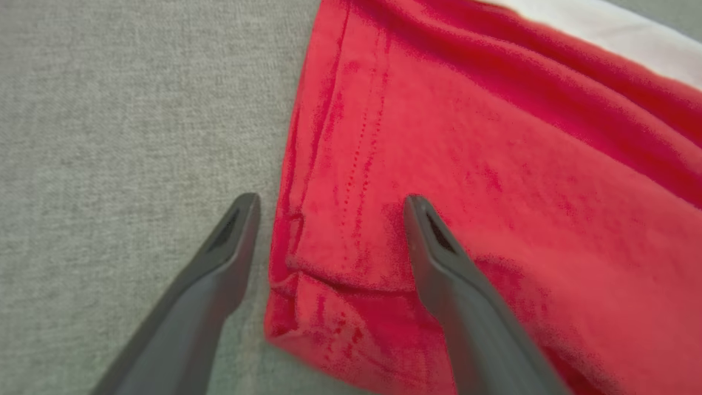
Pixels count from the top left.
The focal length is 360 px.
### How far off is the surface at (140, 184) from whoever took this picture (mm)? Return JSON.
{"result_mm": 102}

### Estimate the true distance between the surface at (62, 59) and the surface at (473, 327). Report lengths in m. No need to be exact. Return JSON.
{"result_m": 0.15}

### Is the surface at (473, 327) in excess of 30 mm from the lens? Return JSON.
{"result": true}

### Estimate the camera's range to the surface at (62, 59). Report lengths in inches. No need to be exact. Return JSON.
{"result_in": 5}

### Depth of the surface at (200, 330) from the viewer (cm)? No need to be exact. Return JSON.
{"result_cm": 7}

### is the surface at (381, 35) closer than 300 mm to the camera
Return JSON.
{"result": true}

